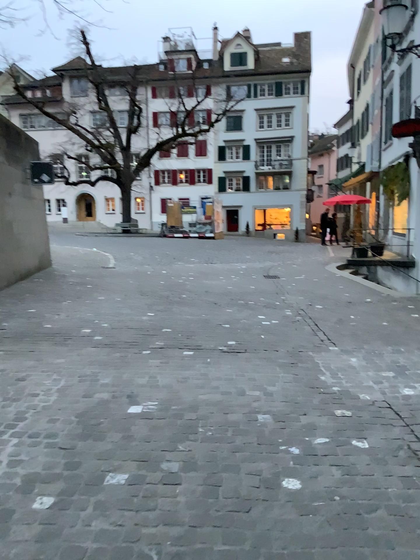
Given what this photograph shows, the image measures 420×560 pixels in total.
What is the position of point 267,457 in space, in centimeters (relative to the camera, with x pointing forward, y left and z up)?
(261, -32, -103)

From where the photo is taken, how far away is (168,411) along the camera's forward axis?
3.19 metres

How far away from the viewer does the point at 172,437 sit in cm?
281

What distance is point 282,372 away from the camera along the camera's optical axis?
13.3 feet

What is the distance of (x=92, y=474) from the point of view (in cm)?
237

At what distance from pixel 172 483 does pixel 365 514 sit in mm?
916

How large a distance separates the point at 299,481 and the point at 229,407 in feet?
3.22

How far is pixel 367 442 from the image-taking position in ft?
9.22

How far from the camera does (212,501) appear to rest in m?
2.18

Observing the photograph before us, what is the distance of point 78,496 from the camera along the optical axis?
2189mm

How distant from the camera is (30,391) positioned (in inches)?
138

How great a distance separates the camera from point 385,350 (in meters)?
4.71

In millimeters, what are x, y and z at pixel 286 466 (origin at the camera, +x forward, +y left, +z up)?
(2518, -421, -1043)

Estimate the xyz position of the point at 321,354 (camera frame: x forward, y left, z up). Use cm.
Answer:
(459, -111, -80)

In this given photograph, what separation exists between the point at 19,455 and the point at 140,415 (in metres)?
0.80

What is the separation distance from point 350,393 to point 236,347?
1.46 meters
